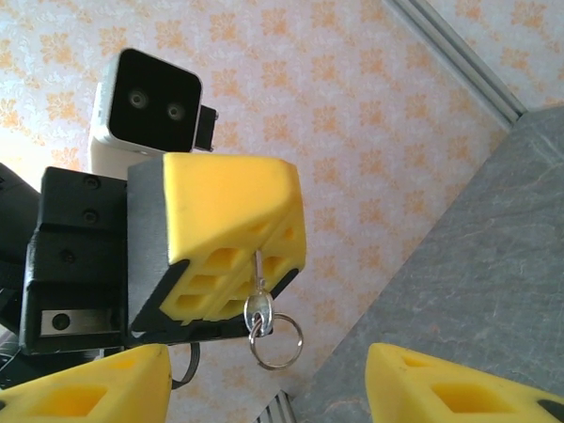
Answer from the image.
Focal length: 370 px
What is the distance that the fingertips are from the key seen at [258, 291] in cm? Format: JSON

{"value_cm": 3.3}

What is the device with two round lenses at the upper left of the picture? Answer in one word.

Camera

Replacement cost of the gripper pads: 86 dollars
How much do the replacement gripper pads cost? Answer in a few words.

86 dollars

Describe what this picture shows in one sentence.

A robot gripper with yellow fingers holds a small metal key-like item with a ring on it, with a grey marbled surface and floral wallpaper around it.

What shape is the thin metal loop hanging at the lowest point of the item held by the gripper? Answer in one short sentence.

It is a round ring.

